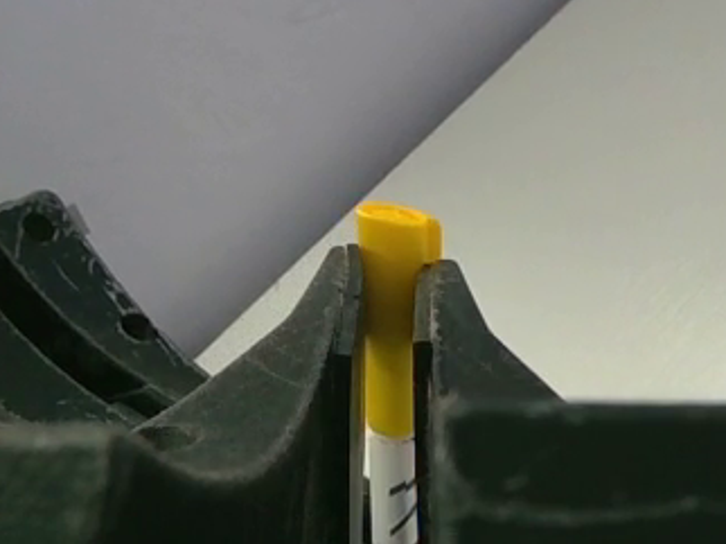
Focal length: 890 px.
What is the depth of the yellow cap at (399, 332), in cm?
15.5
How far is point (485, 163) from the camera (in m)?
0.71
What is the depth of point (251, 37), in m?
0.75
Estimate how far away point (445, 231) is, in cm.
68.0
